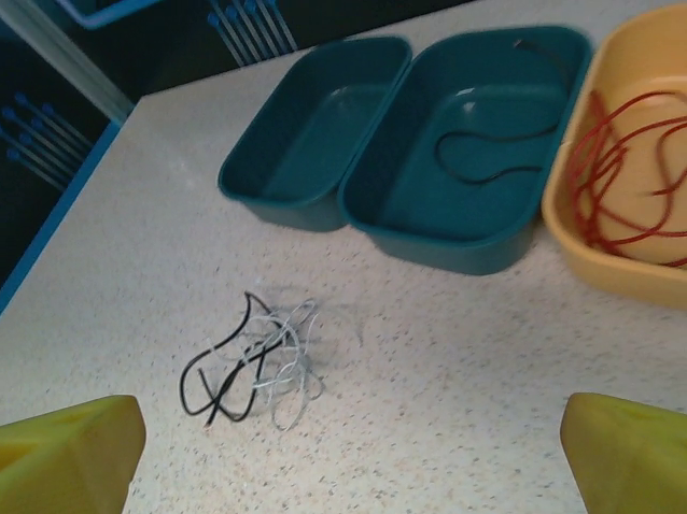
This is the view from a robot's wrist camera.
Operator: How far does the surface at (214, 260) sit from the orange tray near (624, 276)?
[A] 396 millimetres [B] 106 millimetres [C] 165 millimetres [D] 256 millimetres
Robot: A
Operator: What distance is the surface at (126, 90) from the camera at?
[A] 843 millimetres [B] 1824 millimetres
Robot: A
Operator: Judging by depth only, is the surface at (214, 260) nearer to the viewer than the orange tray near (624, 276)?
[A] No [B] Yes
Robot: A
Operator: what depth is the surface at (361, 440) at
[A] 1123 millimetres [B] 311 millimetres [C] 591 millimetres
Robot: B
